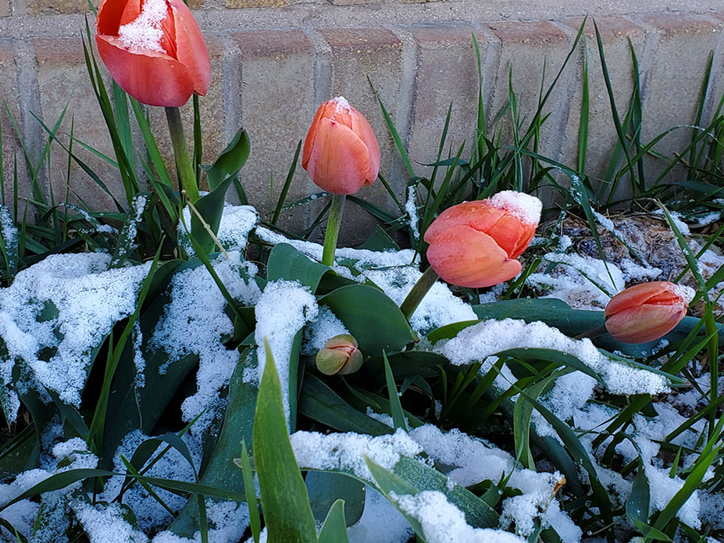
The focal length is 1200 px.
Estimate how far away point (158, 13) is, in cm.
55.7
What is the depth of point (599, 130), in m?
0.98
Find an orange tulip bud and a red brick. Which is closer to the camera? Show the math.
Orange tulip bud: pixel (151, 44), depth ≈ 55.4 cm
Red brick: pixel (276, 114), depth ≈ 87.3 cm
Comparison: 55.4 < 87.3
Answer: orange tulip bud
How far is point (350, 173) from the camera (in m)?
0.57
